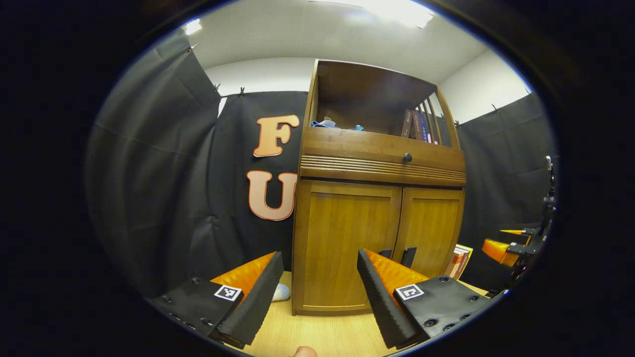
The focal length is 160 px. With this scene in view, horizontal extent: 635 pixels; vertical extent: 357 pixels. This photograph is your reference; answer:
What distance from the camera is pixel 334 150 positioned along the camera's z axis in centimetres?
39.8

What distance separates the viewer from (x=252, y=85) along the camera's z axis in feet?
3.442

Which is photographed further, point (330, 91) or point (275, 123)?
point (275, 123)

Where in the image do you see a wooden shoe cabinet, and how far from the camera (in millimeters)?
[379, 168], 391 millimeters

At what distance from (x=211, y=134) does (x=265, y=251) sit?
3.088 feet

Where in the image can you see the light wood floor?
(322, 334)

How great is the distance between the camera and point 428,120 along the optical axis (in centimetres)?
60.3

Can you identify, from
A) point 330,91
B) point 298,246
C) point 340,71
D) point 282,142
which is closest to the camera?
point 298,246

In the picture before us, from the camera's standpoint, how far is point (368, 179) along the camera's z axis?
1.273 feet

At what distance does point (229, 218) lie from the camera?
88.0 centimetres

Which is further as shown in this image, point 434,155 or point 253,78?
point 253,78

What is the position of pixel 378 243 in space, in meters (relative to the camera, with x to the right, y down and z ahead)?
(0.170, 0.197, 0.388)

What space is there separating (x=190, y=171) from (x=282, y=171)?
1.792ft

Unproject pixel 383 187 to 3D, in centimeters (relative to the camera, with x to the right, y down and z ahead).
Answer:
(17.6, 2.0, 39.6)

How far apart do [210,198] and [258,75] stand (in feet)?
4.087

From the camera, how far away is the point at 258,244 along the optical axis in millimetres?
898

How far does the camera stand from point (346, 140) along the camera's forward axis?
40.3 cm

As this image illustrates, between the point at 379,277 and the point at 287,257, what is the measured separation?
0.959 meters

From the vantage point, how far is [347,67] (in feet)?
1.772

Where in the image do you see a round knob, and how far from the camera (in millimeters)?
[407,157], 379 millimeters
